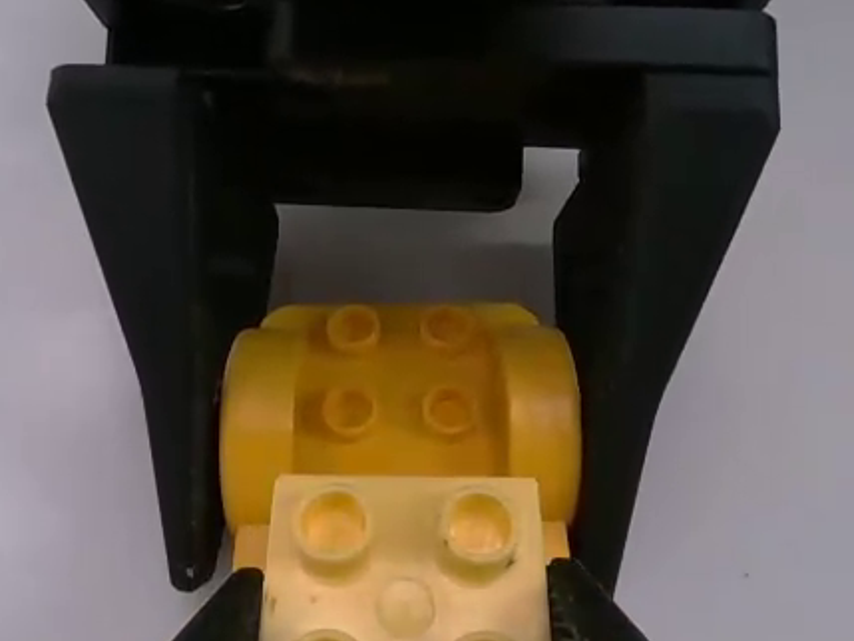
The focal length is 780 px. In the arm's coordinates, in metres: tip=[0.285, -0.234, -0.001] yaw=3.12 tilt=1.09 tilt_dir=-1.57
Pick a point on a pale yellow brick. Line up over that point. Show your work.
Pale yellow brick: at (407, 638)
Spot straight below the gripper: (411, 608)
Error right in the picture: about -0.001 m
Error up in the picture: about -0.005 m
Picture right, in the arm's axes = (cos(yaw), sin(yaw)) = (cos(3.12), sin(3.12)) = (-1.000, 0.022)
Picture up, in the arm's axes = (-sin(yaw), cos(yaw)) = (-0.022, -1.000)
Move = error right * picture right + error up * picture up = -0.001 * (-1.000, 0.022) + (-0.005) * (-0.022, -1.000) = (0.001, 0.005) m
Goal = tip + move = (0.285, -0.234) + (0.001, 0.005) = (0.286, -0.229) m
Length of the move = sqrt(0.001^2 + 0.005^2) = 0.005 m
Lined up already (within 0.02 m)? 0.005 < 0.02, so yes
